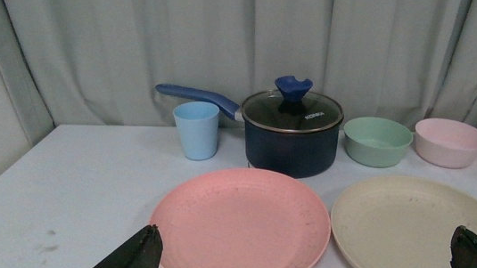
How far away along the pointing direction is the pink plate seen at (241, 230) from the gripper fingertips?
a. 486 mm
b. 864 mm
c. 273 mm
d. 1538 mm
c
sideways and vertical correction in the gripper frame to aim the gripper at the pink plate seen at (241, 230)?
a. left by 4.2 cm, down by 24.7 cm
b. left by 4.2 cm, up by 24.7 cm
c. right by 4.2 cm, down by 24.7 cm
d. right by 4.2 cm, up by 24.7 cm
a
